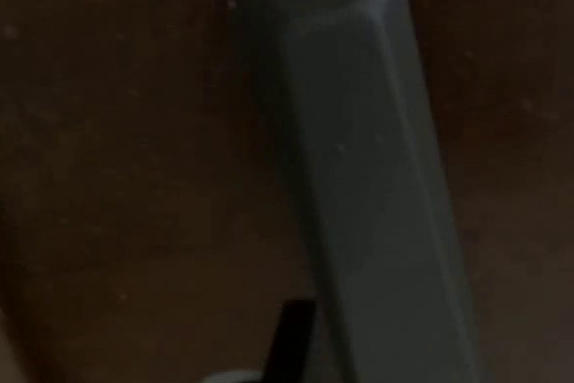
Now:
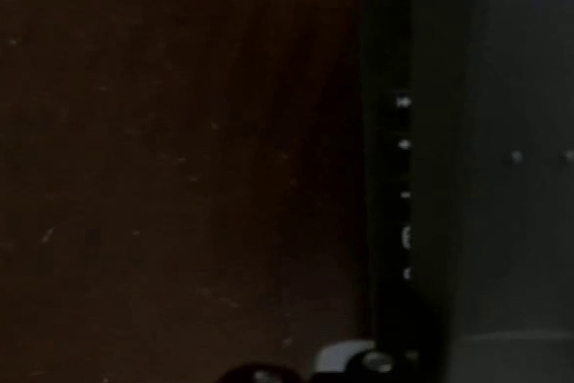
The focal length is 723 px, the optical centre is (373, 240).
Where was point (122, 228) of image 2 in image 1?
[458, 52]
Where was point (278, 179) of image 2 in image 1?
out of view
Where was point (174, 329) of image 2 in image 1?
[500, 146]
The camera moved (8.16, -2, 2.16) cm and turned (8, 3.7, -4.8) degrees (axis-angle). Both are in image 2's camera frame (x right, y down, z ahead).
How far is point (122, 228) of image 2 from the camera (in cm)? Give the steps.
Match in image 1: (458, 52)
Lens distortion: small
Without the rotation = (458, 52) rotated by (-8, -3.7, 4.8) degrees = (420, 163)
Shift in x = 420 − 122 = 298 px
Pixels from centre = 420 − 373 = 47 px
Depth = (focal length × move right − pixels from centre × move ahead) / shift = (723 × 8.16 − 47 × 2.16) / 298 = (5899.68 − 101.52) / 298 = 5798.16 / 298 = 19.5 cm
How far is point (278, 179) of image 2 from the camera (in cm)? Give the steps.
Match in image 1: out of view, so can't triangulate
Depth ≈ 19.6 cm
